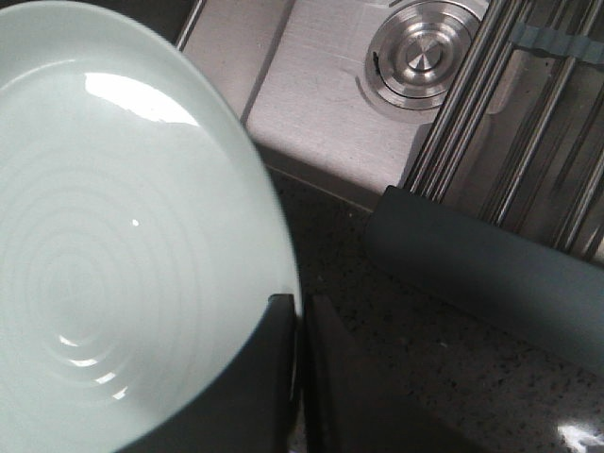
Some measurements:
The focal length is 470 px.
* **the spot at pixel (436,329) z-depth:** 8.8 in
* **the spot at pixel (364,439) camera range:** 2.4 in
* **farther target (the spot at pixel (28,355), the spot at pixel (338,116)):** The spot at pixel (338,116)
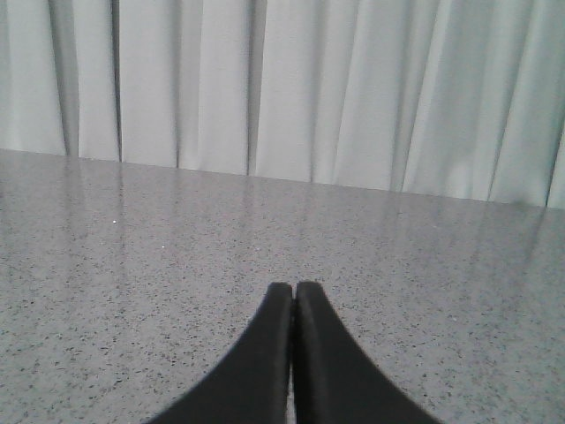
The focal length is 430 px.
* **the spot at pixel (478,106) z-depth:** 28.6 in
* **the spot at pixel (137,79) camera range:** 30.1 in
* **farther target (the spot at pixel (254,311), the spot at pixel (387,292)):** The spot at pixel (387,292)
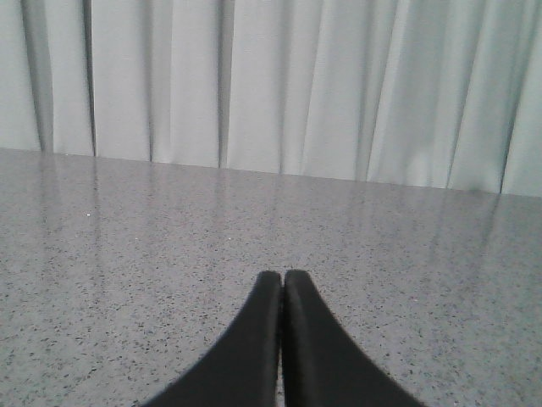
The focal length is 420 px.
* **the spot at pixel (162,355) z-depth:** 11.4 in
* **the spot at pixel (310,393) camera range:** 2.6 in
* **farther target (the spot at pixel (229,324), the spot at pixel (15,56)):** The spot at pixel (15,56)
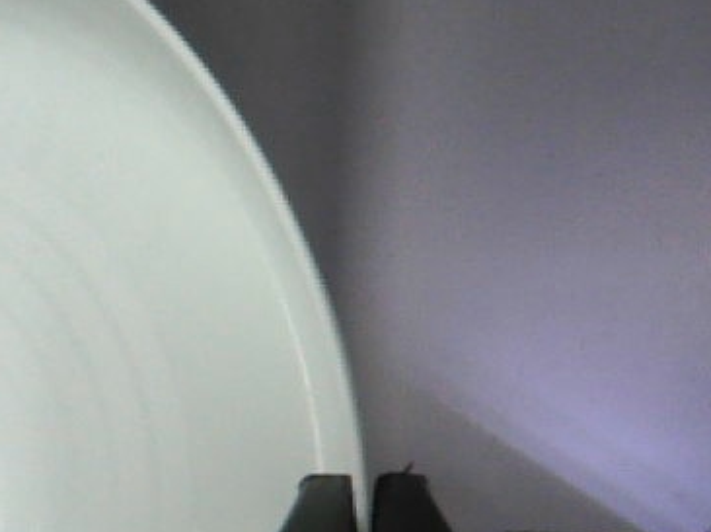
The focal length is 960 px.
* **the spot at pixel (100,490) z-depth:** 5.6 in
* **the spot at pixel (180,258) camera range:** 5.5 in
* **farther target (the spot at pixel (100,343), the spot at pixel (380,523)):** The spot at pixel (100,343)
